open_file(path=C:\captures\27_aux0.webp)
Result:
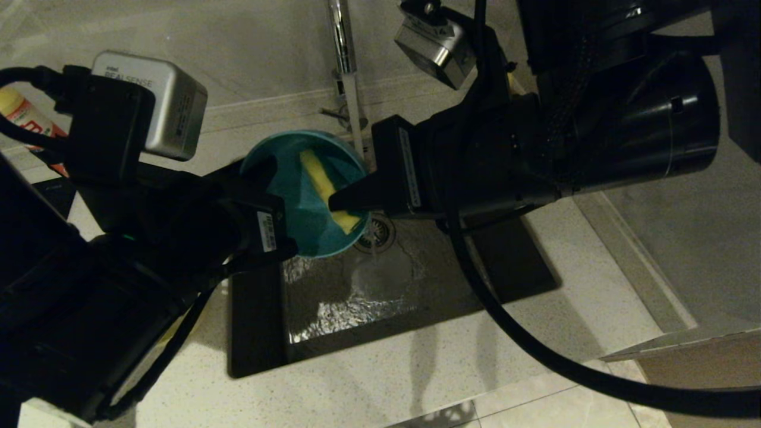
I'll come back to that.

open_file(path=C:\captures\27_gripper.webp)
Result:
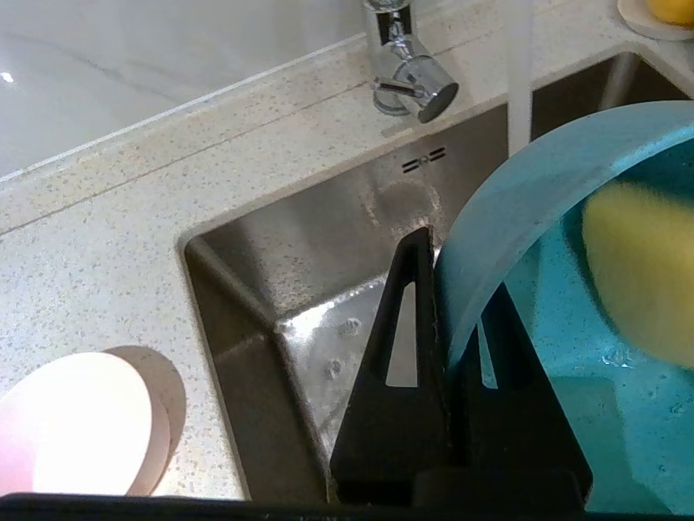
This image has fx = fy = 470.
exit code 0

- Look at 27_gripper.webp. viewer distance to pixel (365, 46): 52.6 centimeters.
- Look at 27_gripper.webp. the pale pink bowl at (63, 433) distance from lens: 39.2 centimeters.
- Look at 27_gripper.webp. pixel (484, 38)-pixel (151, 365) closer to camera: Pixel (151, 365).
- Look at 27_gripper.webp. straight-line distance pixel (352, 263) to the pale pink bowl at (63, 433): 33.1 centimeters.
